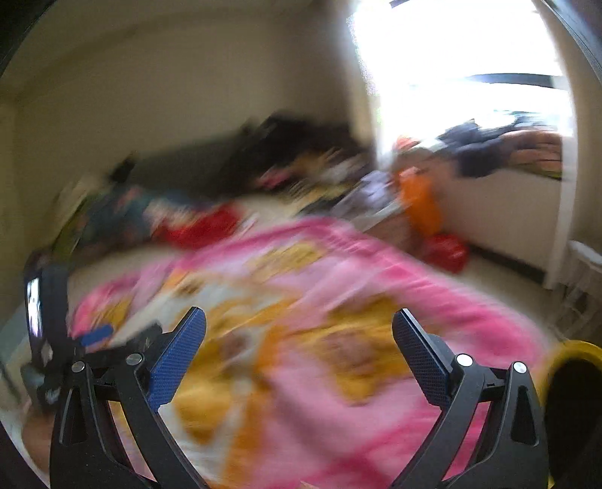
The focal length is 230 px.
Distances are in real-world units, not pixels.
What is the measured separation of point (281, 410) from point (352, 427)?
3.33 inches

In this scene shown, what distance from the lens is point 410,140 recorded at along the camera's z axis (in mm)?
1609

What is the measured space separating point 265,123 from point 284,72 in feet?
3.735

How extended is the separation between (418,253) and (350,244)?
1024 mm

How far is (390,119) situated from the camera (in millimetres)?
1649

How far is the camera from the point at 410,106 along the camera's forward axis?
1760 mm

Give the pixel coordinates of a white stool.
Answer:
(582, 282)

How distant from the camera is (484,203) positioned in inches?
43.79

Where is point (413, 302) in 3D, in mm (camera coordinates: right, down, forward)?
(200, 99, 366)

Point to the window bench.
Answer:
[500, 210]

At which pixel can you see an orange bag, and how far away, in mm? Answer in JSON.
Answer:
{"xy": [420, 203], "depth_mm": 1371}

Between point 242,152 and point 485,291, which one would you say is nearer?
point 485,291

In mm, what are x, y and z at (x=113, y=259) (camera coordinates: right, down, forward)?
(-1000, 69, 934)

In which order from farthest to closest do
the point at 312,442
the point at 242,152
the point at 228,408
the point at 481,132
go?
the point at 242,152 → the point at 481,132 → the point at 228,408 → the point at 312,442

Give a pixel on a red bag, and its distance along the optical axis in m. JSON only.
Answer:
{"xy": [445, 252], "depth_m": 1.247}

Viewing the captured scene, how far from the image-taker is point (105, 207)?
955 mm

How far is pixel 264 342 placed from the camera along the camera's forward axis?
0.322m

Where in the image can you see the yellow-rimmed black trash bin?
(572, 376)

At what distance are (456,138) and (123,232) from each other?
2123 mm

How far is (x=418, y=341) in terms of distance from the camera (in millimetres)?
85

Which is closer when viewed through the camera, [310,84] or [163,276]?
[163,276]

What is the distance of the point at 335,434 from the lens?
18.4cm
